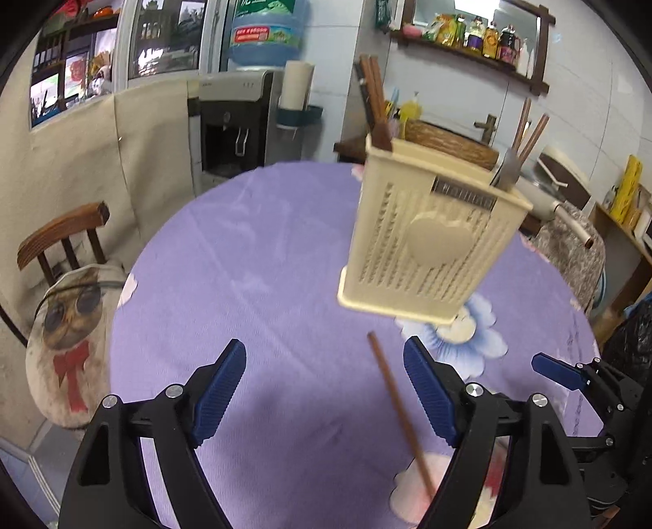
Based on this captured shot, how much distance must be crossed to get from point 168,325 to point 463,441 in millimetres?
237

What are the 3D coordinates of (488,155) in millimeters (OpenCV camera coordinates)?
(554, -402, 646)

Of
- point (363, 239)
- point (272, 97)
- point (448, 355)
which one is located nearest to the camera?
point (363, 239)

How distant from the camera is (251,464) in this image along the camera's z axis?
0.13 metres

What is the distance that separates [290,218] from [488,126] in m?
1.02

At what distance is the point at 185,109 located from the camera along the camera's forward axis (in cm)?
66.3

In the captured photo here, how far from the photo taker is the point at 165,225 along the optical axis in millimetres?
309

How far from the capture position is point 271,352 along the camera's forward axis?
199mm

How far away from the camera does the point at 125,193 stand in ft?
2.02

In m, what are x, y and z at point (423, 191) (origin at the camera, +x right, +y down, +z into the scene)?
(0.067, -0.057, 0.156)

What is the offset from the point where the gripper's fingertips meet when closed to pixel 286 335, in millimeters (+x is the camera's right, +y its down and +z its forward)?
(-34, 20, 83)

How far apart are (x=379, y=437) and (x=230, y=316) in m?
0.17

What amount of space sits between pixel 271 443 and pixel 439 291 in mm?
193

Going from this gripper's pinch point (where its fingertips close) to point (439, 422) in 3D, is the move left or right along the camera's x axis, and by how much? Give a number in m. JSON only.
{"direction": "right", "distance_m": 0.039}

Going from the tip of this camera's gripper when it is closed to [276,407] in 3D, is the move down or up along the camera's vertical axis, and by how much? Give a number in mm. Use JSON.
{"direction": "down", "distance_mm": 65}

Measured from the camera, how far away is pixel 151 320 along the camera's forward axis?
0.20 meters

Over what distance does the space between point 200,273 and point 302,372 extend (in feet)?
0.52

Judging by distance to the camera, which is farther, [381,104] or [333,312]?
[333,312]

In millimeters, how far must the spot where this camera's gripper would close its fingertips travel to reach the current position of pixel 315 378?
75

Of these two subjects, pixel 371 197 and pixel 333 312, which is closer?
pixel 371 197

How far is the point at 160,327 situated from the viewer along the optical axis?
7.64 inches

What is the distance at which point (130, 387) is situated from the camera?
14.5cm

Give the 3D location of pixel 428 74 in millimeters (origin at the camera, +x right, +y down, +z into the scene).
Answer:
(483, -933, 815)

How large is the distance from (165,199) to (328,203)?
2.472 feet

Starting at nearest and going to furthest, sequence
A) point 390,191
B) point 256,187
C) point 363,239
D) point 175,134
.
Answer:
point 390,191 < point 363,239 < point 256,187 < point 175,134

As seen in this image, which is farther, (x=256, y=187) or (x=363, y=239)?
(x=256, y=187)

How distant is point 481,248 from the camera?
17.6 cm
